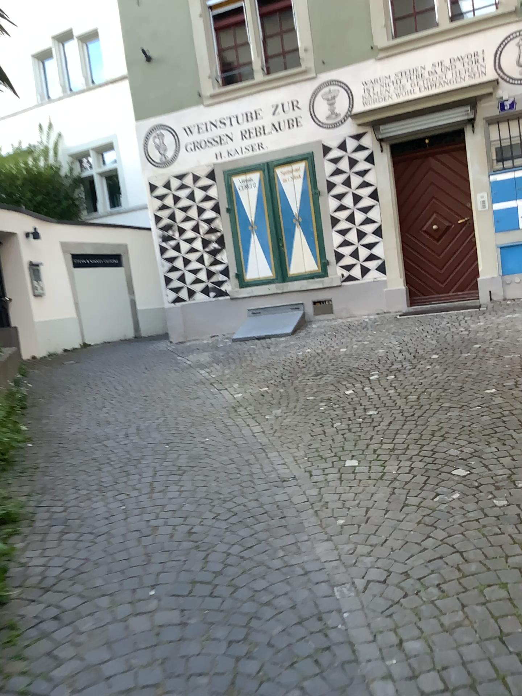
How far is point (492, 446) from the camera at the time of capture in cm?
322

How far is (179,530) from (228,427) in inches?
67.8

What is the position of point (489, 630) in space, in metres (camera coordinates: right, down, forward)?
(0.73, 0.92, 1.83)

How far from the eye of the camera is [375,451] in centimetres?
348

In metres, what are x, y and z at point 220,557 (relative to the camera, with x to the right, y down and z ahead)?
(-0.17, 0.92, 2.46)

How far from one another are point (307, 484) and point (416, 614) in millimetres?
1255

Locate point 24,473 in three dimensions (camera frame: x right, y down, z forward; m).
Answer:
(-1.48, 0.83, 3.64)

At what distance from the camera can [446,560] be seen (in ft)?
7.34

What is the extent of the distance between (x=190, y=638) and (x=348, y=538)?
86 centimetres

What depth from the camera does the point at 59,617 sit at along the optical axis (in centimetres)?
210

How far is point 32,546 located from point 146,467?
41.0 inches

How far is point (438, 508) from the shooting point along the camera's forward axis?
2.65 m

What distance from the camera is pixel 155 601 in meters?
2.18

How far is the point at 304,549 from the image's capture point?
2482 mm

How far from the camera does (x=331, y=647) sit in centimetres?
187

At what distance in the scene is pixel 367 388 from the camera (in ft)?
16.2
